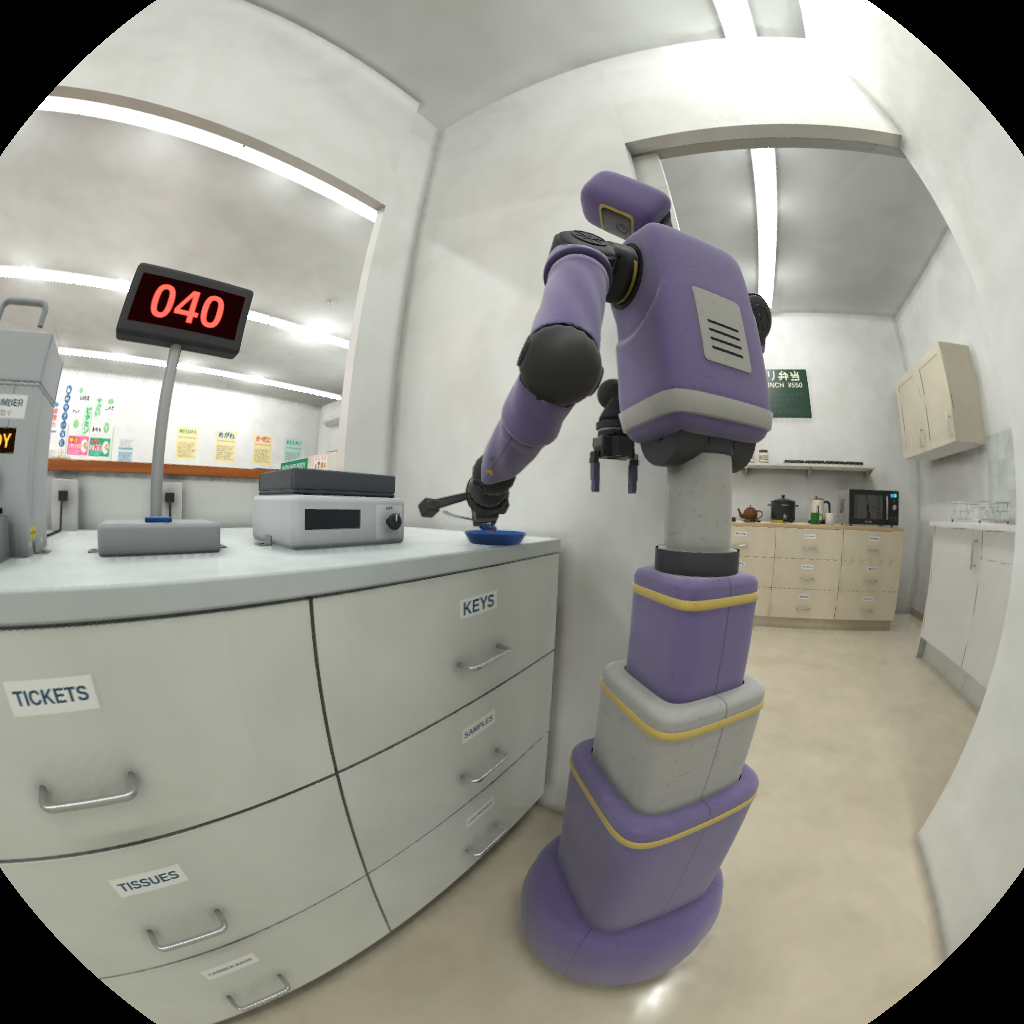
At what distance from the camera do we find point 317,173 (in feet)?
2.697

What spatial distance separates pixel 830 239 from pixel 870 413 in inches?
67.78

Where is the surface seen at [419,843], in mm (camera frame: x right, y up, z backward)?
(-162, -580, -463)

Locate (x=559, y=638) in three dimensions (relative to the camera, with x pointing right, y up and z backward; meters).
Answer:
(0.119, -0.317, -0.901)

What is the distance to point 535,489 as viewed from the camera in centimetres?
94.1

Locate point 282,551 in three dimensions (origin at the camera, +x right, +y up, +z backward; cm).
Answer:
(-32.2, -5.5, -45.8)

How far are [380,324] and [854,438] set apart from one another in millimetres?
3938

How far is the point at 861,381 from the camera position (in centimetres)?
237.2

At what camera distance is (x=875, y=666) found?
4.607ft

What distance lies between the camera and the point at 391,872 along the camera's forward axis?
401 millimetres

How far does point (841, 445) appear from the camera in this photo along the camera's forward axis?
8.381 feet

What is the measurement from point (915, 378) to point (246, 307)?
12.907ft

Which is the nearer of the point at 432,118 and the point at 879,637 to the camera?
the point at 432,118

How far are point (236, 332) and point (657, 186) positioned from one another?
117.7 cm

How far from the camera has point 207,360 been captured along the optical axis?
3971 millimetres

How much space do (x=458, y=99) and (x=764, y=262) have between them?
250.8 centimetres

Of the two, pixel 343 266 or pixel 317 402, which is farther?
pixel 317 402

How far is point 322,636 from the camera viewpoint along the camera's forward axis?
365 mm

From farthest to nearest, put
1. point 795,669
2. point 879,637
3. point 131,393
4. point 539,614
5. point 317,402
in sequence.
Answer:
point 317,402 → point 131,393 → point 879,637 → point 795,669 → point 539,614

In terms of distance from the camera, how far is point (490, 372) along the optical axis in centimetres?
101.9

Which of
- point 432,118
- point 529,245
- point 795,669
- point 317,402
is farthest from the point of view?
point 317,402

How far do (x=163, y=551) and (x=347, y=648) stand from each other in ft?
0.895

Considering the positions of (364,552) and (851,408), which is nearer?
(364,552)
